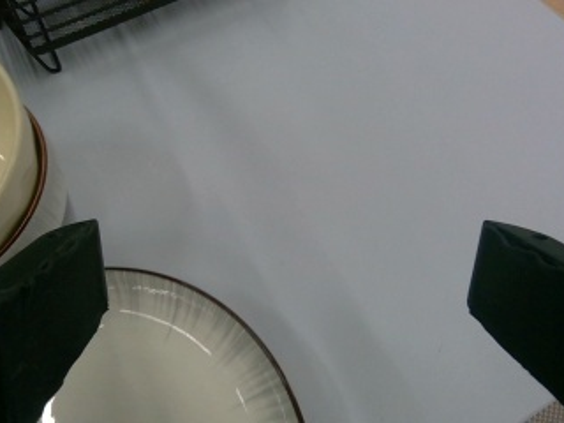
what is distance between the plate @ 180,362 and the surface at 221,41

My estimate is 225 millimetres.

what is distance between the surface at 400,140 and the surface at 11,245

My estimate is 230 millimetres.

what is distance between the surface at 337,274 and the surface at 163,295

My estimate is 99 millimetres.

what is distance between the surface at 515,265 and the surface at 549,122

My estimate is 251 millimetres.

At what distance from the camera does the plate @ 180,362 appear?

About 184 millimetres.

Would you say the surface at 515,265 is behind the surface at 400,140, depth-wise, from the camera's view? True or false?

False

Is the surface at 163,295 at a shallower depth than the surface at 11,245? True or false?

False

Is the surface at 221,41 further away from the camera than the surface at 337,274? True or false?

True

